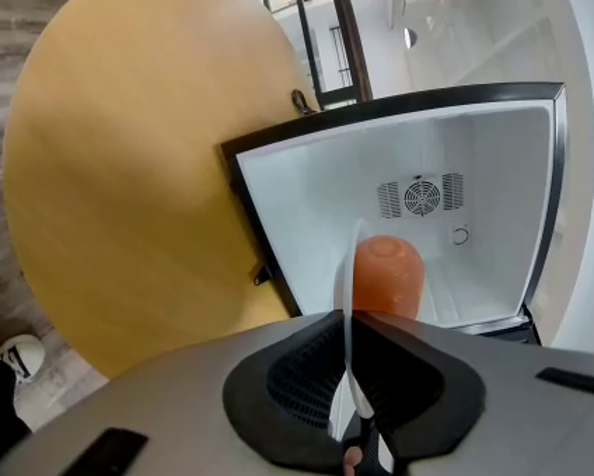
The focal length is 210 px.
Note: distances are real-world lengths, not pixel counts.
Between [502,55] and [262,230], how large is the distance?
4161 millimetres

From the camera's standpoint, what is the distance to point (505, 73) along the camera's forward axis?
1582 millimetres

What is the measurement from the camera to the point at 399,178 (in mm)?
402

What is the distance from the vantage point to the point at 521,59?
113.0 cm

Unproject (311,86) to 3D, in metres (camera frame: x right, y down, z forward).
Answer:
(0.034, -0.593, 0.706)

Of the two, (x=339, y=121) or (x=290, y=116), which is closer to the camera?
(x=339, y=121)

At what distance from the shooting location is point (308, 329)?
94 mm

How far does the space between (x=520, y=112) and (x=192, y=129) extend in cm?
44.8

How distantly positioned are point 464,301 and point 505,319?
87 millimetres

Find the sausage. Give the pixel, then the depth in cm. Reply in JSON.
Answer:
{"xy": [387, 276], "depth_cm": 11.3}

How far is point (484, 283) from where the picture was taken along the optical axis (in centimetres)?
33.8

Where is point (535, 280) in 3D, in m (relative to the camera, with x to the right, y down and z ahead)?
(0.380, 0.090, 0.213)

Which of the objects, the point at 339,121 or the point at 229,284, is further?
the point at 229,284

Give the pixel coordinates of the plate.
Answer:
[349, 282]

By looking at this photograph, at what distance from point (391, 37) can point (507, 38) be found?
2.122m

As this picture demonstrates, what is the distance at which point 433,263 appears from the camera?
45.3cm

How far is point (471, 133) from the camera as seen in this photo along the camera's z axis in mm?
295

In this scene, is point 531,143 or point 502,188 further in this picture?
point 502,188

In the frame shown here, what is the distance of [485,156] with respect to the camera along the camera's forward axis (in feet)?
0.906
